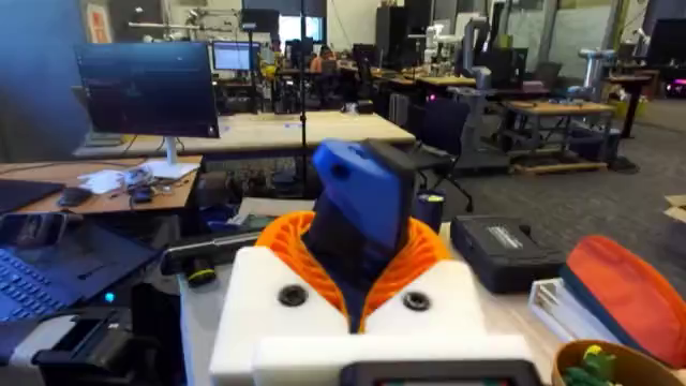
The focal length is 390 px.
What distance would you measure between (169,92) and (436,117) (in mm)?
2148

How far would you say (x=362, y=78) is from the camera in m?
5.021

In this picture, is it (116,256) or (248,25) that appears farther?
(248,25)

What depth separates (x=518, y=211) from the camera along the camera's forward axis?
140.29 inches

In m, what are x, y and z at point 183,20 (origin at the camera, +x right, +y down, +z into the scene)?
(-2.112, -2.151, 5.054)

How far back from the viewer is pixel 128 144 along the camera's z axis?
2044 mm

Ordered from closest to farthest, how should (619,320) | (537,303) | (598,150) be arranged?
(619,320), (537,303), (598,150)

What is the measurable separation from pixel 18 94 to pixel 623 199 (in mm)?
4990

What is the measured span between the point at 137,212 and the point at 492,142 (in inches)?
179.91

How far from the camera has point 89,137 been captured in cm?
218.1

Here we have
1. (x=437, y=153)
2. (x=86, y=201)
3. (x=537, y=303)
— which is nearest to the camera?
(x=537, y=303)

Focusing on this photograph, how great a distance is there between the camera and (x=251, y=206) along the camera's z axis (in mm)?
1348

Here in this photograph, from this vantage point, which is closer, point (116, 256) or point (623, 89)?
point (116, 256)

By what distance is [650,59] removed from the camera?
18.266ft

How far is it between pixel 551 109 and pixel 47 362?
4.529 meters

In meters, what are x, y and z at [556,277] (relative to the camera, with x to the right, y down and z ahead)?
(0.399, 0.171, 0.746)

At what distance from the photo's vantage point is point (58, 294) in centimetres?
69.4

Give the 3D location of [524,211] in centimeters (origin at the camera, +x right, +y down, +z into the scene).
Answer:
(161.0, 22.2, 356.6)

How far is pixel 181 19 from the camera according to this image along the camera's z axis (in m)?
5.047

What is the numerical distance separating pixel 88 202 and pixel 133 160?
1.584 ft

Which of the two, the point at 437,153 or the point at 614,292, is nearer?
the point at 614,292

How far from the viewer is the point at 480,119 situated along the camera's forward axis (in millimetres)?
4408

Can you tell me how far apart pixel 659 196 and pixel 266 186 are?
389.3cm
